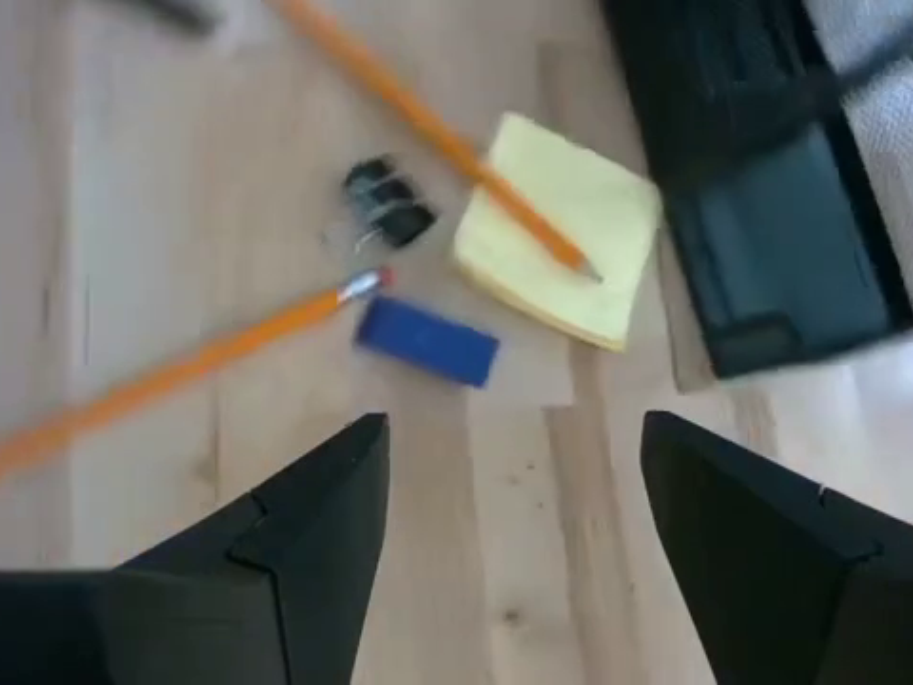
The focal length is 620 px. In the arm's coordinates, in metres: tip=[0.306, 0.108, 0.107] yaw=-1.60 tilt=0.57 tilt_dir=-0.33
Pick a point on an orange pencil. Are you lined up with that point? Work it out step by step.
Orange pencil: at (345, 48)
Going straight down, the gripper lands at: (440, 447)
Offset right in the image ≈ -0.039 m
Offset up in the image ≈ 0.151 m
Image right, in the arm's axes = (cos(yaw), sin(yaw)) = (cos(-1.60), sin(-1.60)) = (-0.029, -1.000)
Image up, in the arm's axes = (-sin(yaw), cos(yaw)) = (1.000, -0.029)
Move = offset right × image right + offset up × image up = -0.039 × (-0.029, -1.000) + 0.151 × (1.000, -0.029) = (0.152, 0.035) m
Target = tip + move = (0.306, 0.108) + (0.152, 0.035) = (0.458, 0.143) m
Distance to move = √(0.152² + 0.035²) = 0.156 m
Lined up (within 0.02 m)? 0.156 ≥ 0.02, so no
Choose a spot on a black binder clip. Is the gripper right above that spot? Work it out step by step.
Black binder clip: at (394, 215)
Going straight down, the gripper lands at: (440, 447)
Offset right in the image ≈ -0.019 m
Offset up in the image ≈ 0.082 m
Image right, in the arm's axes = (cos(yaw), sin(yaw)) = (cos(-1.60), sin(-1.60)) = (-0.029, -1.000)
Image up, in the arm's axes = (-sin(yaw), cos(yaw)) = (1.000, -0.029)
Move = offset right × image right + offset up × image up = -0.019 × (-0.029, -1.000) + 0.082 × (1.000, -0.029) = (0.083, 0.017) m
Target = tip + move = (0.306, 0.108) + (0.083, 0.017) = (0.389, 0.125) m
Distance to move = √(0.083² + 0.017²) = 0.085 m
Lined up (within 0.02 m)? 0.085 ≥ 0.02, so no
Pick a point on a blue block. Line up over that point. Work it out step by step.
Blue block: at (407, 333)
Going straight down, the gripper lands at: (440, 447)
Offset right in the image ≈ -0.013 m
Offset up in the image ≈ 0.040 m
Image right, in the arm's axes = (cos(yaw), sin(yaw)) = (cos(-1.60), sin(-1.60)) = (-0.029, -1.000)
Image up, in the arm's axes = (-sin(yaw), cos(yaw)) = (1.000, -0.029)
Move = offset right × image right + offset up × image up = -0.013 × (-0.029, -1.000) + 0.040 × (1.000, -0.029) = (0.040, 0.012) m
Target = tip + move = (0.306, 0.108) + (0.040, 0.012) = (0.346, 0.120) m
Distance to move = √(0.040² + 0.012²) = 0.042 m
Lined up to begin with (within 0.02 m)? 0.042 ≥ 0.02, so no
